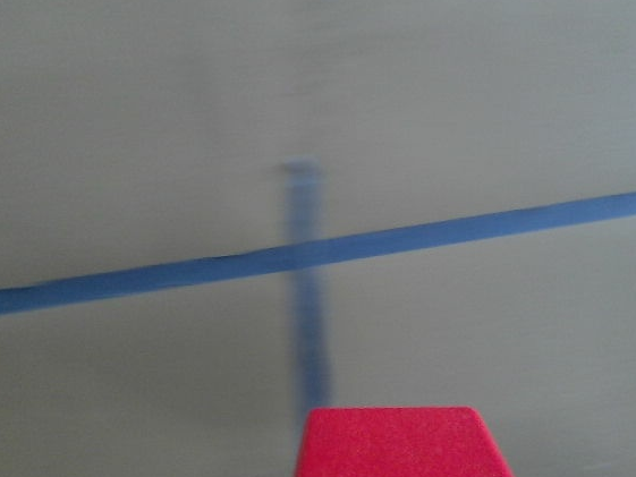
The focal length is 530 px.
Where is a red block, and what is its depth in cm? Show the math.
Location: (365, 458)
Edge pixels: (298, 458), (502, 458)
Span in the image = 502 - 298 = 204 px
True span ≈ 3.4 cm
Depth = focal length × true span / span in the image = 530 × 3.4 / 204 = 8.8 cm
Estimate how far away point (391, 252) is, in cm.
21.0
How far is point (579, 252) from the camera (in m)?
0.218
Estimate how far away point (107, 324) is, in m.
0.195
